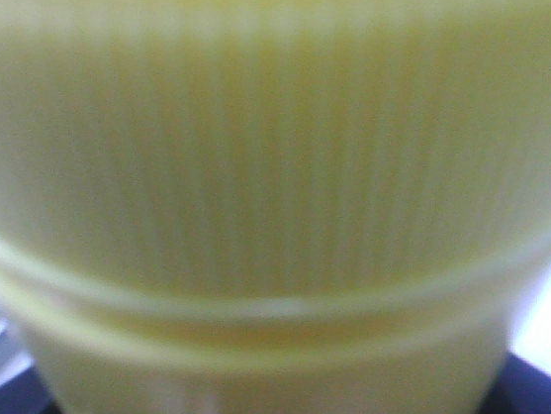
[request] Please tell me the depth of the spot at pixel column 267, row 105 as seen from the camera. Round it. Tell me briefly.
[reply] 12 cm or so.
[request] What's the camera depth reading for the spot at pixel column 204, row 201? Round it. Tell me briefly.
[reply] 12 cm from the camera.
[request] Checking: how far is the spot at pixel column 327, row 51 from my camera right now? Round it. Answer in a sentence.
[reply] It's 13 cm away.
